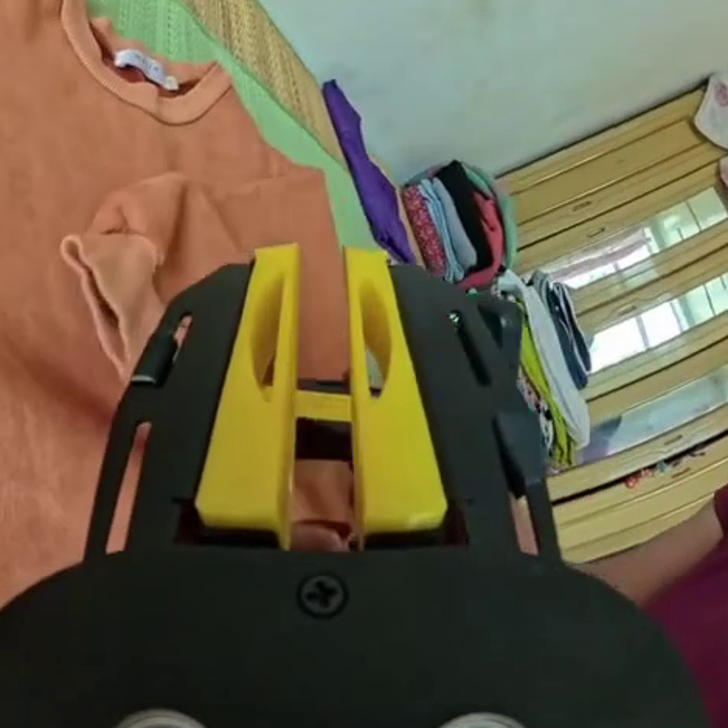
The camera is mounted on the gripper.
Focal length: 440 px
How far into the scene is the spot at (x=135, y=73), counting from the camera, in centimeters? around 32.0 centimeters
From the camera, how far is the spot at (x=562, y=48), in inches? around 48.4 inches
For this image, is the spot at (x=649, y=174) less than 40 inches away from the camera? no
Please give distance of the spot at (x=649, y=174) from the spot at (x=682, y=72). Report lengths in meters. around 0.577 meters
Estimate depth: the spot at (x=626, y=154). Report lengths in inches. around 75.4 inches
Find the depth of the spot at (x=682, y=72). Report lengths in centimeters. around 154.6 centimeters
